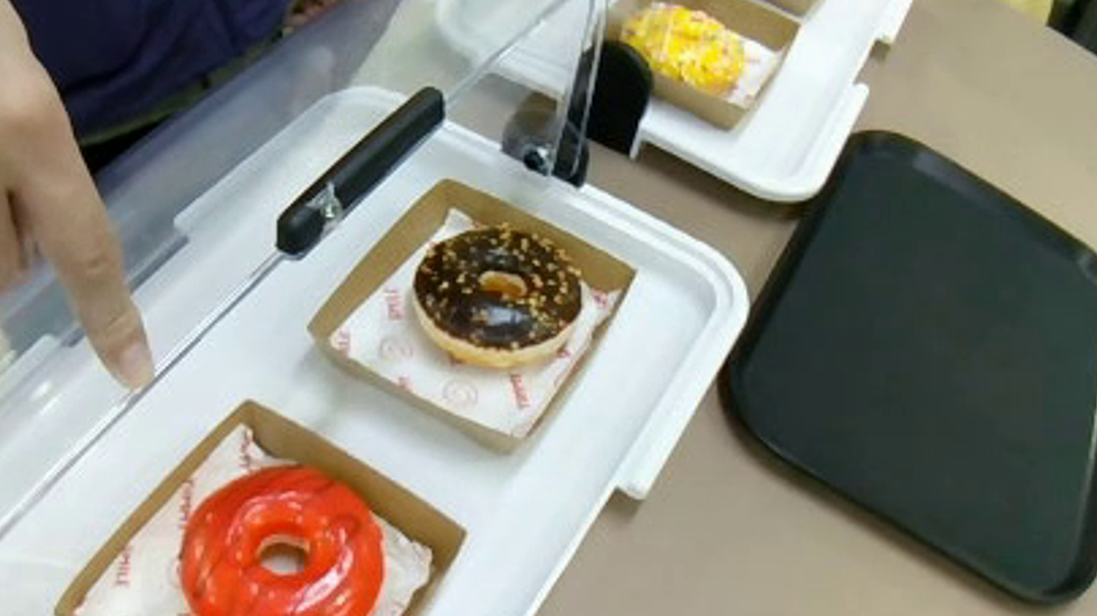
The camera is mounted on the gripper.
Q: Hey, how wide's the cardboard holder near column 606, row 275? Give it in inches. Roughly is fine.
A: roughly 5 inches
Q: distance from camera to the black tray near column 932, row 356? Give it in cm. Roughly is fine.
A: That's 58 centimetres.
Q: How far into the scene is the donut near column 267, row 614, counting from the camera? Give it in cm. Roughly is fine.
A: Looks like 40 centimetres.
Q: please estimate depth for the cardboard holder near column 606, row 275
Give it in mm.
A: Its depth is about 563 millimetres.
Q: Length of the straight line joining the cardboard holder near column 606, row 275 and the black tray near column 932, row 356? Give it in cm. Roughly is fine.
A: My estimate is 23 centimetres.
